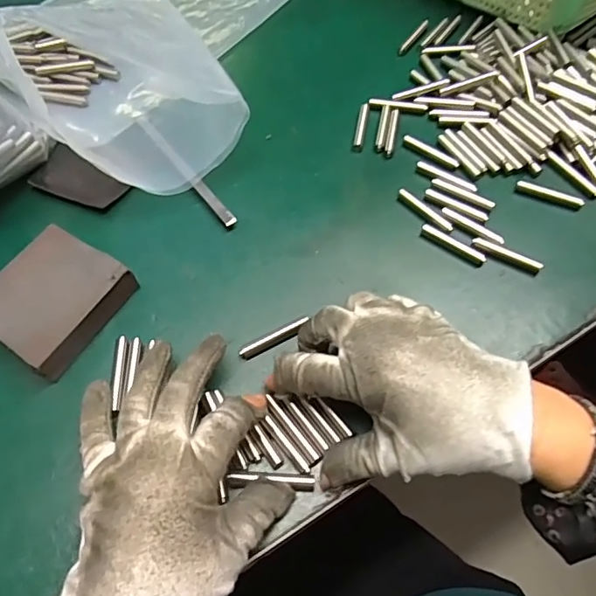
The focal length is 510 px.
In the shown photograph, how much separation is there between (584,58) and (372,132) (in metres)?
0.193

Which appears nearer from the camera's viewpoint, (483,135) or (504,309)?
(504,309)

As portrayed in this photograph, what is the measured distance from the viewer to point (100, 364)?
0.326m

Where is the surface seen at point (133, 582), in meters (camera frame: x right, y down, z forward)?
(-0.070, 0.121, 0.218)

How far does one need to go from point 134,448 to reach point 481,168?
0.317m

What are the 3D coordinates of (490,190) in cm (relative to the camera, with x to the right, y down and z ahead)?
(14.8, -8.2, 39.2)

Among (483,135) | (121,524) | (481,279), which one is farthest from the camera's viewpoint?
(483,135)

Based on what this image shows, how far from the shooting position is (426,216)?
372 millimetres

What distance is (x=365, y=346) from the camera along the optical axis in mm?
266

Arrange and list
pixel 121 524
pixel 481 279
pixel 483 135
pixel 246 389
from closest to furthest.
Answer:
1. pixel 121 524
2. pixel 246 389
3. pixel 481 279
4. pixel 483 135

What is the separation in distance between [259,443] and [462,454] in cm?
11.2

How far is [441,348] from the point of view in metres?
0.266

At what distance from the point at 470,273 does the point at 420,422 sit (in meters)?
0.143

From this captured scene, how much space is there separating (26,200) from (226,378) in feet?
0.715

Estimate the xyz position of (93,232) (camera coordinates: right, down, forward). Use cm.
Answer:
(-15.1, -4.8, 37.5)

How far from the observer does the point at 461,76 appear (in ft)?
1.453

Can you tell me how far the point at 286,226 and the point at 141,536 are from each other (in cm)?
22.5

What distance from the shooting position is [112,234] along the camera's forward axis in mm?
373

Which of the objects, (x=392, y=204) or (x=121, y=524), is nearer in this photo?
(x=121, y=524)

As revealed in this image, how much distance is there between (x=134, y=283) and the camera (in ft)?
1.117

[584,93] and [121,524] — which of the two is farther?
[584,93]

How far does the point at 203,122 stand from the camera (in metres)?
0.383

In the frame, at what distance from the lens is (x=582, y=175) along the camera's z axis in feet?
1.268
